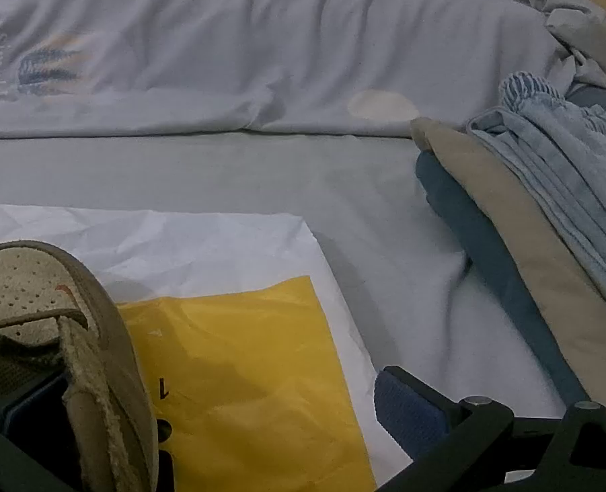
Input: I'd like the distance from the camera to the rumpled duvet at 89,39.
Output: 24.4 inches
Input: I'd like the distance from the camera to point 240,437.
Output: 7.2 inches
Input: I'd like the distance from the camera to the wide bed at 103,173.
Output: 15.8 inches
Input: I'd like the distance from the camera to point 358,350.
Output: 8.4 inches
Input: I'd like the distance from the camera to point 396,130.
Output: 24.8 inches
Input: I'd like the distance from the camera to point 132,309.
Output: 9.4 inches
